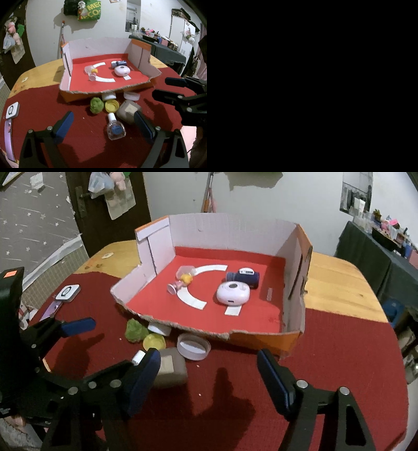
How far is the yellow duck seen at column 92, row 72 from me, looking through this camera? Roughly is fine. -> About 25 centimetres.
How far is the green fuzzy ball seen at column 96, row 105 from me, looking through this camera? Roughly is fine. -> About 15 centimetres.
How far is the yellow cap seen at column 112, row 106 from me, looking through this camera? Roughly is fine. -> About 17 centimetres.
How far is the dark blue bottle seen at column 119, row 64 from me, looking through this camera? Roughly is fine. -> About 28 centimetres.
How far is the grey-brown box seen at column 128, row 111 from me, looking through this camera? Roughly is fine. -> About 15 centimetres.
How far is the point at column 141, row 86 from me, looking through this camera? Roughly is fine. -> About 20 centimetres.
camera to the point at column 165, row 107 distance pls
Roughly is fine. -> About 17 centimetres.
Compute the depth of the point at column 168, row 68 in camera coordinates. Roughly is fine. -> About 35 centimetres.
